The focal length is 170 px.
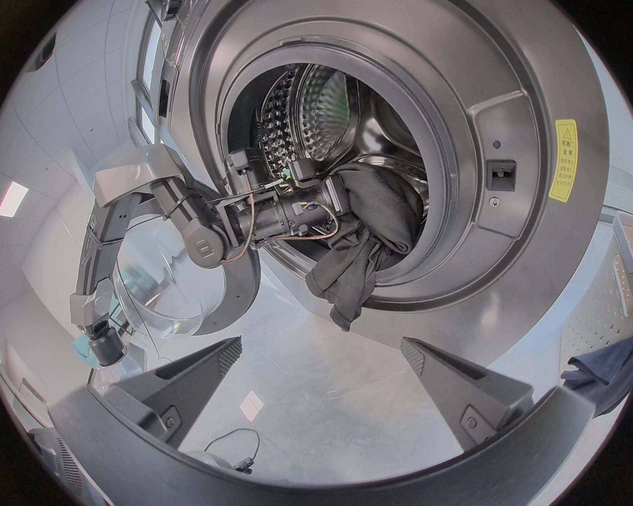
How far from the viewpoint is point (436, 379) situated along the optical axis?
0.058 metres

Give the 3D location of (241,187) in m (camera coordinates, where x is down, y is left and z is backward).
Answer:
(-0.074, 0.088, -0.182)

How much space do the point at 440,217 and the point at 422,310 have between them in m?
0.158

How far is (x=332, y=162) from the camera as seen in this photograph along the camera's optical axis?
1.532 feet

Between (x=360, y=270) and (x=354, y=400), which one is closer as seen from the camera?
(x=360, y=270)

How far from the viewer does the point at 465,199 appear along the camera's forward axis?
101mm

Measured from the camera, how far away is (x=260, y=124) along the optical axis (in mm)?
227

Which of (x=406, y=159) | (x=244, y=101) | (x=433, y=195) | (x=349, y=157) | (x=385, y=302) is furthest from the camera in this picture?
(x=349, y=157)

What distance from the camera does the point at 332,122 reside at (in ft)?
1.246

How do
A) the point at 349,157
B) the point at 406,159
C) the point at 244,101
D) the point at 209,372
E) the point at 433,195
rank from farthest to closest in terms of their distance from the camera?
the point at 349,157, the point at 406,159, the point at 244,101, the point at 433,195, the point at 209,372

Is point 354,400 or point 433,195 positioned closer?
point 433,195

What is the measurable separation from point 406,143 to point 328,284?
0.346m

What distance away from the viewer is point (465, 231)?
0.118 meters

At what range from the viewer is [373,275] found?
0.239m

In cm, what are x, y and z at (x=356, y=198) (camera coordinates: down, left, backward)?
(-6.7, -4.9, -20.7)

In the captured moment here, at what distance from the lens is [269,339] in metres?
0.654

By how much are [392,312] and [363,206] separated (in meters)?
0.191

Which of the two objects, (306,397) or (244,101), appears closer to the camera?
(244,101)

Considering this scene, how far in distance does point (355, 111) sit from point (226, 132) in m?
0.297

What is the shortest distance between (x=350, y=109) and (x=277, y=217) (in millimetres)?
340

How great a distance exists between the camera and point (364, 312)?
34.5 cm

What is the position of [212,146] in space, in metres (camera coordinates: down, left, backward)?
(-0.175, 0.173, -0.229)

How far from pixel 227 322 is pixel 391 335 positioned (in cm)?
44.4
